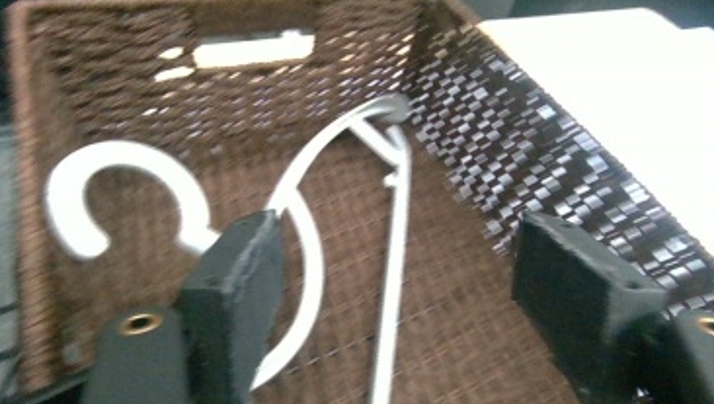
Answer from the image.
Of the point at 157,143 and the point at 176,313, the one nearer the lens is the point at 176,313.
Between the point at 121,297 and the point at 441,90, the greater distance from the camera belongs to the point at 441,90.
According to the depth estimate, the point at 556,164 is 10.1 inches from the camera.
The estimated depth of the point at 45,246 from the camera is 5.8 inches.
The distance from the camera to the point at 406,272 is 11.7 inches.
